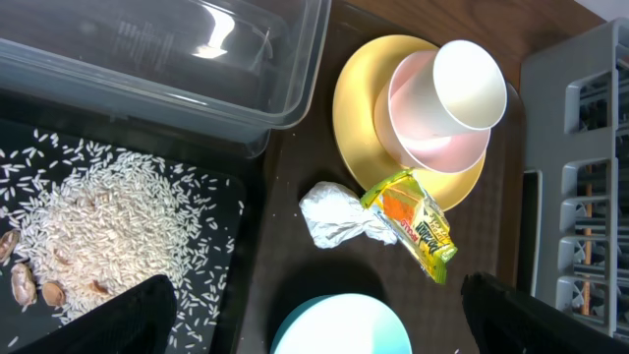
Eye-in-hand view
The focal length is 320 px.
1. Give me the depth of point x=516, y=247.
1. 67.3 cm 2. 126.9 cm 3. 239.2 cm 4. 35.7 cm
4
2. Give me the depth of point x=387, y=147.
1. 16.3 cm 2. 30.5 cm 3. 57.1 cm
2
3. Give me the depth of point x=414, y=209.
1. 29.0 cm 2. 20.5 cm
1
